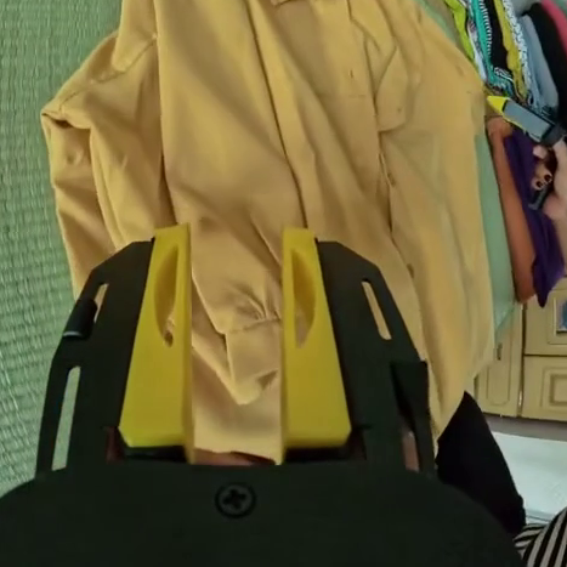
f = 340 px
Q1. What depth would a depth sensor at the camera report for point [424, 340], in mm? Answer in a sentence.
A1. The camera sees point [424, 340] at a depth of 366 millimetres.

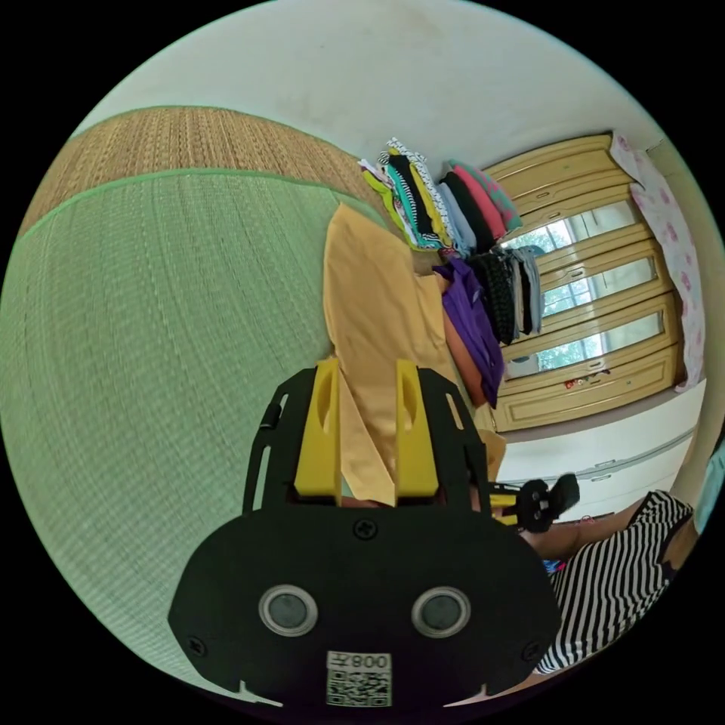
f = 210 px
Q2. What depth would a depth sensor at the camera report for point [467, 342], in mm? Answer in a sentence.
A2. The camera sees point [467, 342] at a depth of 530 millimetres.

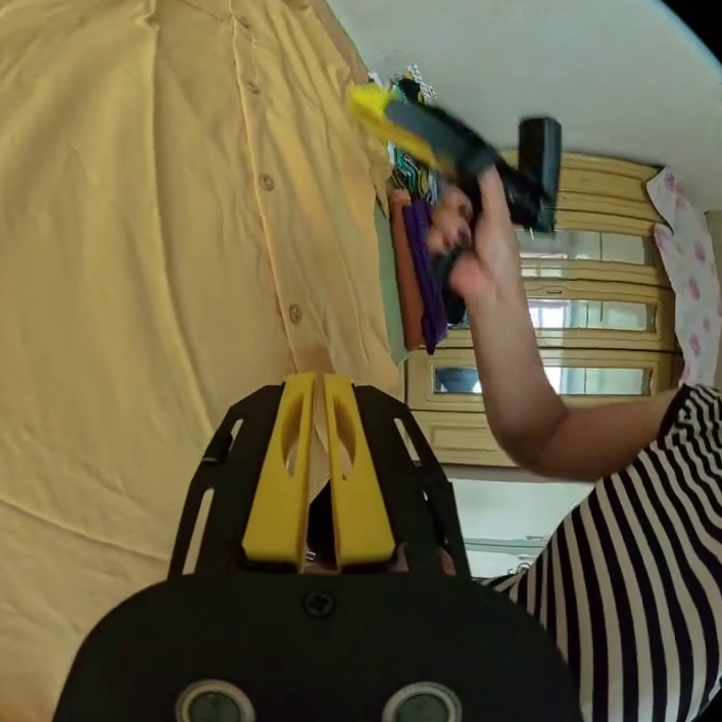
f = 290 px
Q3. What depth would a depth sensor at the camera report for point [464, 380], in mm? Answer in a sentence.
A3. The camera sees point [464, 380] at a depth of 1527 millimetres.

